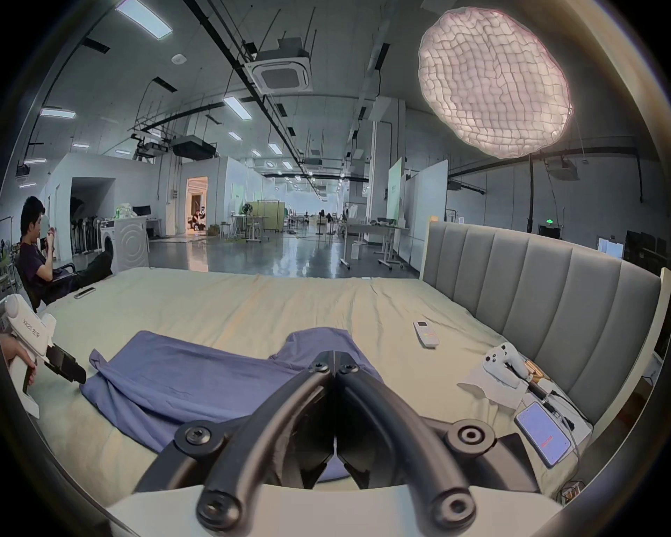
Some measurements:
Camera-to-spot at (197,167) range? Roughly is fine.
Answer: approximately 5.6 m
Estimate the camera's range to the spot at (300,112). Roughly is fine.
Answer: approximately 5.5 m
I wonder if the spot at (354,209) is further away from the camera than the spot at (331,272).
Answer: yes
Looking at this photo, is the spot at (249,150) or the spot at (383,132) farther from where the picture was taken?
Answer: the spot at (249,150)
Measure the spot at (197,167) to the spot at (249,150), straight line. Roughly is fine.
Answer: approximately 2.1 m
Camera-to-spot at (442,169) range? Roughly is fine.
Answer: approximately 2.3 m
